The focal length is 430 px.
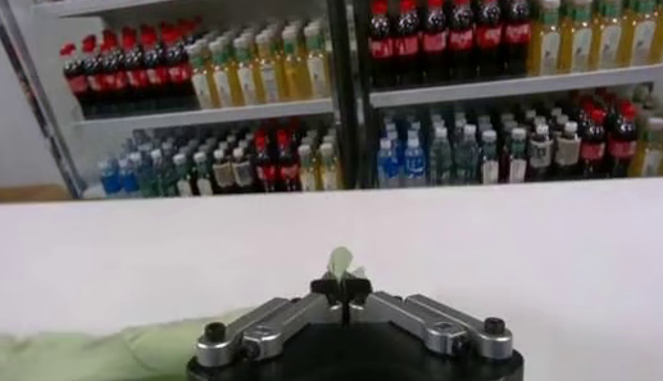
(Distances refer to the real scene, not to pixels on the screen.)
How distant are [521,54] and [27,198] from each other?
2.58 m

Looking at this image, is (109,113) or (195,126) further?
(195,126)

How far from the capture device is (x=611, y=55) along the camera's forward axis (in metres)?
1.09

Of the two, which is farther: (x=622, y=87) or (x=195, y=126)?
(x=195, y=126)

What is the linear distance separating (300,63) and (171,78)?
41.0 cm

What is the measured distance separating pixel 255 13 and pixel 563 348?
1.42m

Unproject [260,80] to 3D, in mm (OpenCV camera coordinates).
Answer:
(-209, -326, 1262)

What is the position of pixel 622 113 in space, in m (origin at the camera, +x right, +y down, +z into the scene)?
(0.797, -0.210, 1.158)

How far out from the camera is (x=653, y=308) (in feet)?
1.10

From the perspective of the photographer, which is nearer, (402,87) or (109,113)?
(402,87)

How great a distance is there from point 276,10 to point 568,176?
106.5 centimetres

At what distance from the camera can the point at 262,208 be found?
56.1 centimetres

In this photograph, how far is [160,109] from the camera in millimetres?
1346

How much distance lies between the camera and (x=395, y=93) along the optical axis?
118.1cm

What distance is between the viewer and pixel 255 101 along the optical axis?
1287mm

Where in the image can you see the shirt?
(44, 364)

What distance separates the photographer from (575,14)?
1.07m

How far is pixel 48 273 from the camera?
49.1 cm
